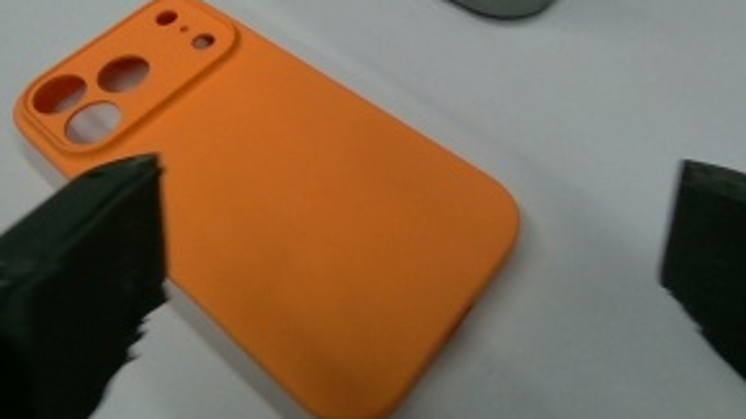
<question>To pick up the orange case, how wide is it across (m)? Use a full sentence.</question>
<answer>From the image, the width of the orange case is estimated at 0.072 m.</answer>
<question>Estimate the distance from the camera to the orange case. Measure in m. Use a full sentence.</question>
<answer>From the viewpoint of this photo, the orange case is 0.144 m away.</answer>
